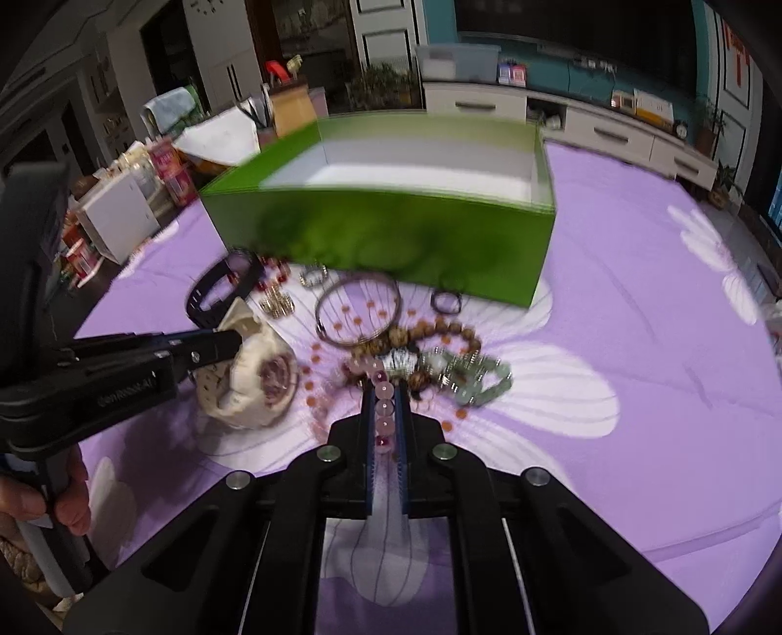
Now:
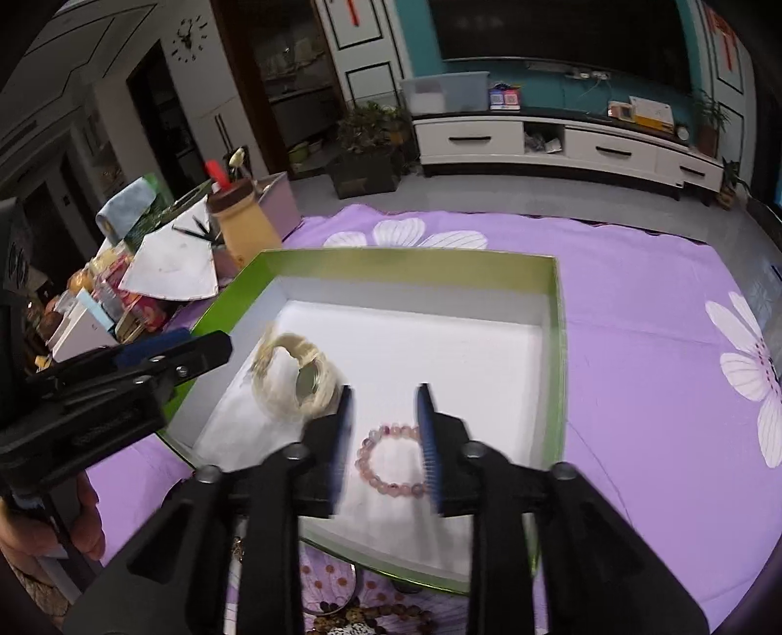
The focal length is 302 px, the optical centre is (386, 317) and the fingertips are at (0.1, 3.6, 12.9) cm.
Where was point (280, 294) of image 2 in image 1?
[320, 157]
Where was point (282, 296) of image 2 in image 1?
[321, 159]
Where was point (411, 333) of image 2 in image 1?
[428, 176]
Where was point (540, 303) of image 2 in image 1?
[529, 160]
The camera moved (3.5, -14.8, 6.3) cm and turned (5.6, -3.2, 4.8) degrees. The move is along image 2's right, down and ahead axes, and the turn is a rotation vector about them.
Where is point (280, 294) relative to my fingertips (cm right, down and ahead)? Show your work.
Match in image 1: (320, 157)
Lens distortion: too large to triangulate
Depth ~ 32.2 cm
Right of the camera ~ -11.8 cm
Down from the camera ~ -2.6 cm
Offset = (right, down, depth) - fingertips = (-11.8, -2.6, 32.2) - (0.1, 3.6, 12.9) = (-11.9, -6.2, 19.3) cm
Is that point where the fingertips would close? no
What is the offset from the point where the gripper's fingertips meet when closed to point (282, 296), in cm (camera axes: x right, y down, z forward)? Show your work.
Match in image 1: (321, 159)
Lens distortion: too large to triangulate
Depth ~ 32.6 cm
Right of the camera ~ -11.8 cm
Down from the camera ~ -2.4 cm
Offset = (right, down, depth) - fingertips = (-11.8, -2.4, 32.6) - (0.1, 3.6, 12.9) = (-11.9, -6.0, 19.7) cm
Is that point where the fingertips would close? no
